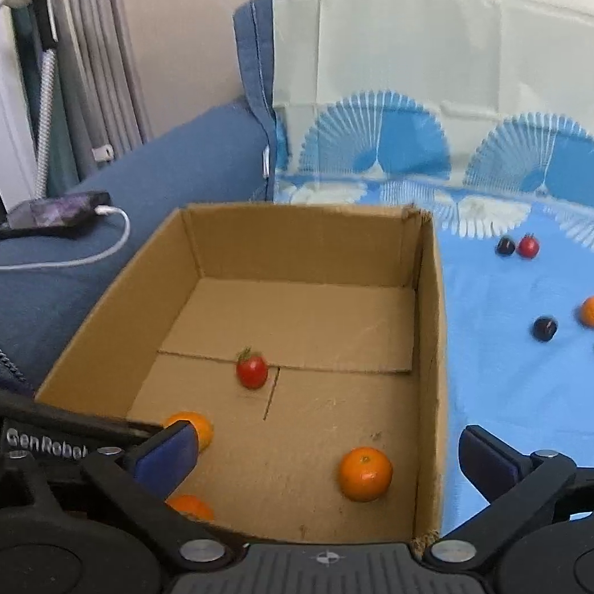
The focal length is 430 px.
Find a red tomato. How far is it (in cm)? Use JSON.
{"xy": [252, 370], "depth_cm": 38.3}
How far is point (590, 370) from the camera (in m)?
0.405
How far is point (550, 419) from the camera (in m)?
0.369
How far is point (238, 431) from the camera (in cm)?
35.9
